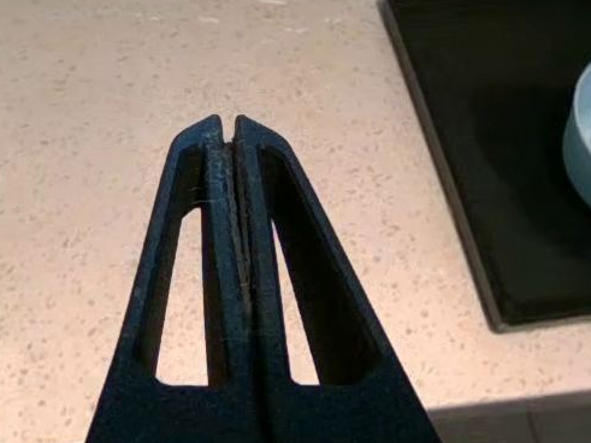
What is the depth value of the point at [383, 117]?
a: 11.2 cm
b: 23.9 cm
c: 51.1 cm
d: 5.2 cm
c
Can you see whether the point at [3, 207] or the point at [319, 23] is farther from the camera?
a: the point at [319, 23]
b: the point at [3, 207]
a
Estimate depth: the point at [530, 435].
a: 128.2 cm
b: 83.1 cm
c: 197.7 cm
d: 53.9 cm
a
